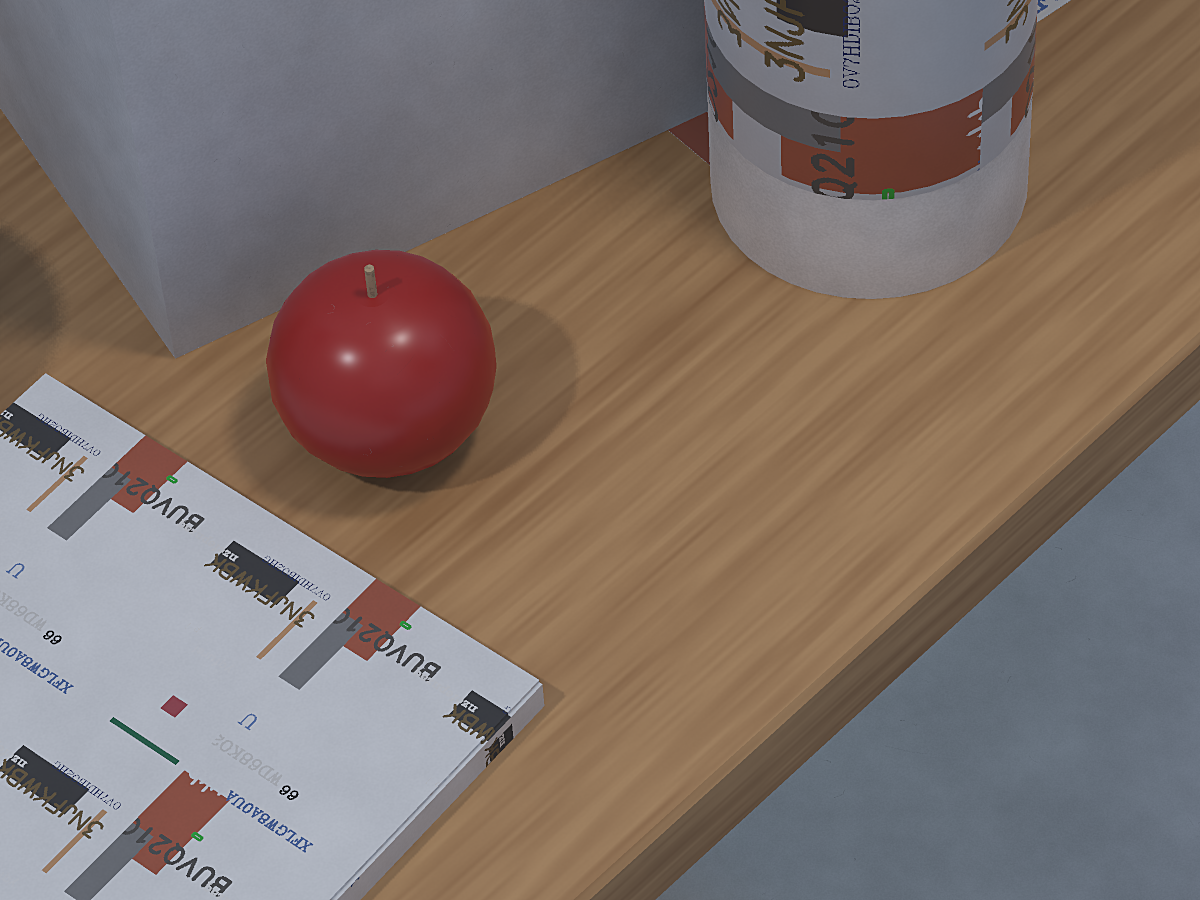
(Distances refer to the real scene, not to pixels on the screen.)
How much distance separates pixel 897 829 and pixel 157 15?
0.895 m

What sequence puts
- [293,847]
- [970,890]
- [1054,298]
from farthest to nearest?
[970,890], [1054,298], [293,847]

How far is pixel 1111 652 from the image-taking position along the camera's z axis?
6.315 ft

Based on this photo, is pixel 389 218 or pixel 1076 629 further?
pixel 1076 629

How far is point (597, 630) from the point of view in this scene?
1.085 metres

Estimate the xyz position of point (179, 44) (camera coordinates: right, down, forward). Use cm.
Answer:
(-10.5, -10.2, 106.5)

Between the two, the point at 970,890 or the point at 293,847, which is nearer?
the point at 293,847

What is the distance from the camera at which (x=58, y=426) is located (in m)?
1.121

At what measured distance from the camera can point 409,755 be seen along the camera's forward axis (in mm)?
1050

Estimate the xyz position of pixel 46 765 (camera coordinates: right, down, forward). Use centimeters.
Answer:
(-13.7, 7.8, 105.3)

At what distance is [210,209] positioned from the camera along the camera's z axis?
3.653 feet

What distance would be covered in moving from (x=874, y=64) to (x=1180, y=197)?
13.0cm

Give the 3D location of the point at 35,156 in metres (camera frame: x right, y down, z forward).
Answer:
(-0.159, -0.083, 1.194)

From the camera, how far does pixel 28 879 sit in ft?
3.386

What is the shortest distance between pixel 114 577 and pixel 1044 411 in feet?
0.815

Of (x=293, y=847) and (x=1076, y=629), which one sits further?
(x=1076, y=629)

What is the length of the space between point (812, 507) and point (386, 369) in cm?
11.9

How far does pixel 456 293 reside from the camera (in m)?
1.095

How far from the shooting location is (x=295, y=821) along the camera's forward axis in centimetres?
103.9

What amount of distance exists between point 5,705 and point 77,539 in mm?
54

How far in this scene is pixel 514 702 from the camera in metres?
1.059

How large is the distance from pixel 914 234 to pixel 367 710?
0.201m

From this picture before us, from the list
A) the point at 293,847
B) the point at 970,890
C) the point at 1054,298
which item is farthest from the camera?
the point at 970,890
